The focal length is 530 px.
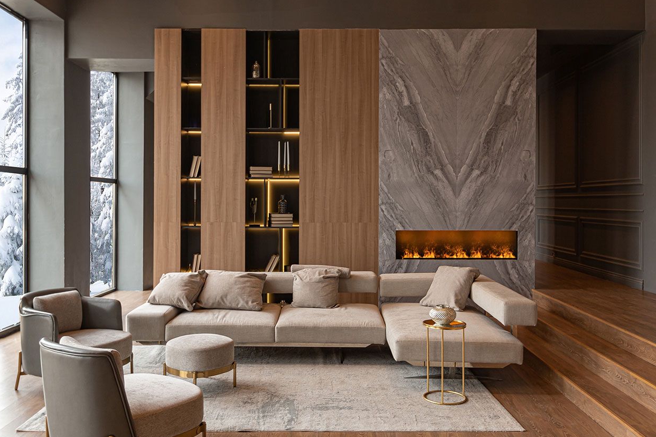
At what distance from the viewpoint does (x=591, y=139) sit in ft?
25.0

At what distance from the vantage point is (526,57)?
6269 mm

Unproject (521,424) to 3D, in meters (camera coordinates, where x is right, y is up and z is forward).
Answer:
(1.30, -1.38, 3.60)

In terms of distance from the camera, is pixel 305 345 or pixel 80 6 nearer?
pixel 305 345

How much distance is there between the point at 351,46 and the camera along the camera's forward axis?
631 centimetres

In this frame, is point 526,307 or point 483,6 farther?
point 483,6

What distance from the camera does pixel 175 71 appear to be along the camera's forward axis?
6.34m

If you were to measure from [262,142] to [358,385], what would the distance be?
11.6ft

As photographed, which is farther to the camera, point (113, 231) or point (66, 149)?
point (113, 231)

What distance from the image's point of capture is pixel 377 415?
372 cm

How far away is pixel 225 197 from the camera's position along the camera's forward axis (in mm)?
6377

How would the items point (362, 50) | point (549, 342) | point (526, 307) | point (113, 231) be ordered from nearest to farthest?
point (526, 307) < point (549, 342) < point (362, 50) < point (113, 231)

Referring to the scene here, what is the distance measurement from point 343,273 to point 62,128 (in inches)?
155

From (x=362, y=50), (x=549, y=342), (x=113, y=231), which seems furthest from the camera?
(x=113, y=231)

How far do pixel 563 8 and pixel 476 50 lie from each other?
3.82 ft

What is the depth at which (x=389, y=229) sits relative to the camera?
6363 millimetres

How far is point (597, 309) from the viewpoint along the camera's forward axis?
5.35 meters

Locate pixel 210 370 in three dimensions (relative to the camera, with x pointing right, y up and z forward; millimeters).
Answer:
(-897, -1162, 4073)

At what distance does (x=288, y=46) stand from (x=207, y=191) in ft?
7.07

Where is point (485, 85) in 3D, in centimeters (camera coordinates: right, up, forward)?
(187, 158, 629)

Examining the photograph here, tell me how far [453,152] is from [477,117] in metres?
0.50

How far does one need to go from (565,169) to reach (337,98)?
14.0 ft

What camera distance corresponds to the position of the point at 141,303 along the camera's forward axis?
782 cm
